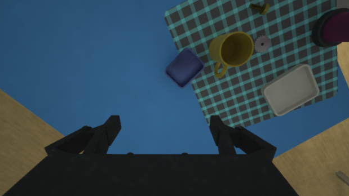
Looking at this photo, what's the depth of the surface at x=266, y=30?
35.9 centimeters

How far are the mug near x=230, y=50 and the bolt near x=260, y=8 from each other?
11.4 centimeters

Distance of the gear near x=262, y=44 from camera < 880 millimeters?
yes

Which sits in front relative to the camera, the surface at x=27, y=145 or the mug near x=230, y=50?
the mug near x=230, y=50

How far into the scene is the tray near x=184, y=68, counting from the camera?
39.3 centimeters

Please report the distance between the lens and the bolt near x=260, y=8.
32.7 centimeters

